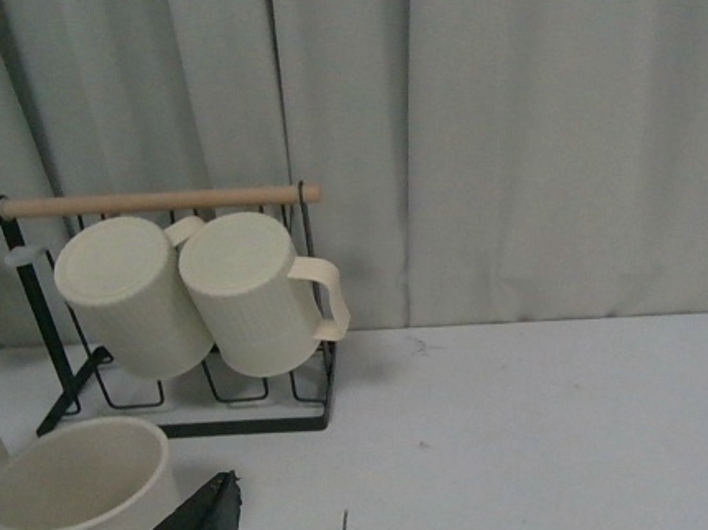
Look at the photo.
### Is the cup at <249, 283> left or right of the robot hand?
Left

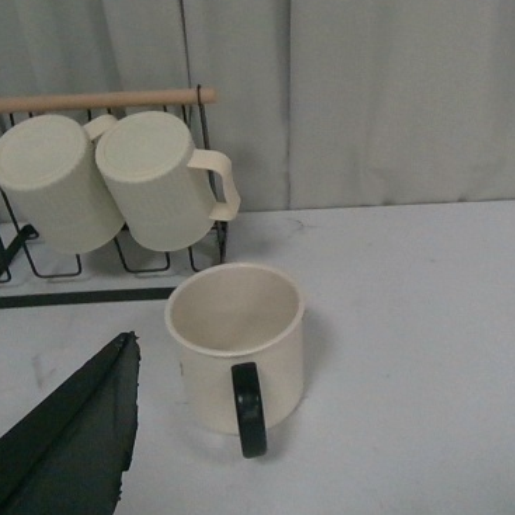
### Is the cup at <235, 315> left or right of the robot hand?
Left

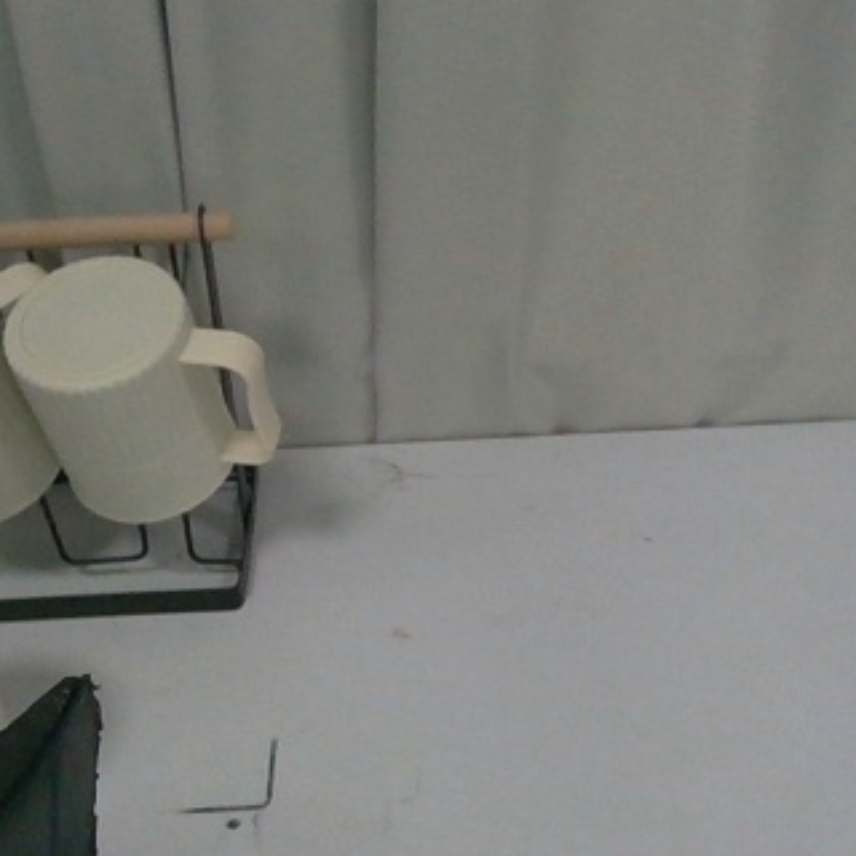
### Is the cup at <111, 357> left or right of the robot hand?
Left

